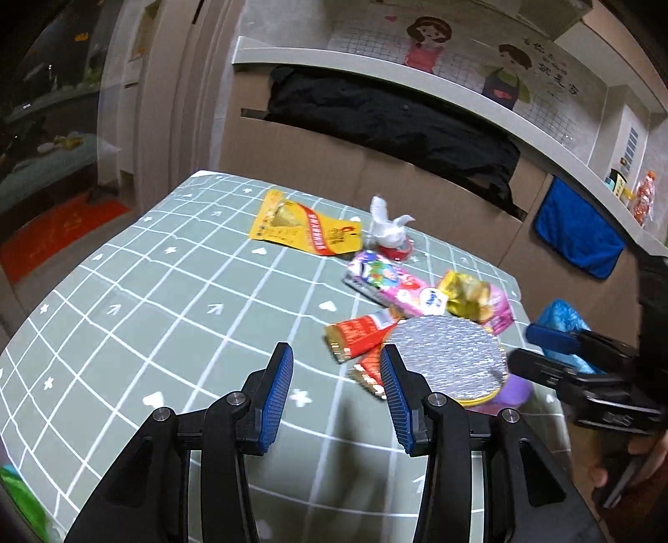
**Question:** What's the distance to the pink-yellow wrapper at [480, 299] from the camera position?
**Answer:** About 23 cm.

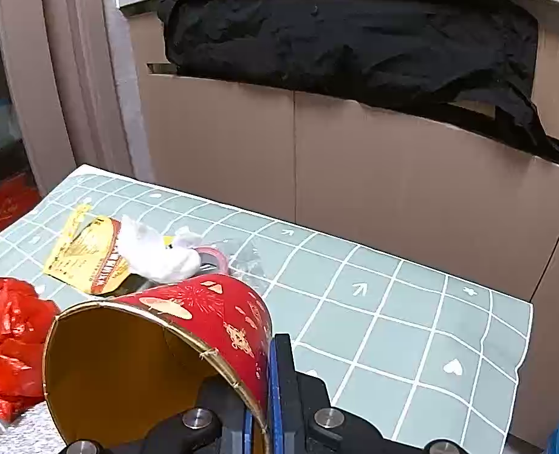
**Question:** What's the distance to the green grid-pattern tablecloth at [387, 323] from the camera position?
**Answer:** About 28 cm.

